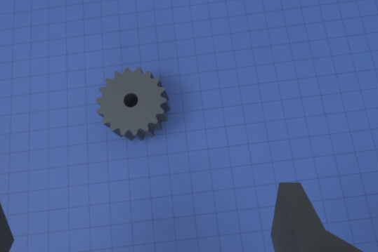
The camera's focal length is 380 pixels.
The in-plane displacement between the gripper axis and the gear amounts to 1 cm to the left and 0 cm up.
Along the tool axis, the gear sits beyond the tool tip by 6 cm.
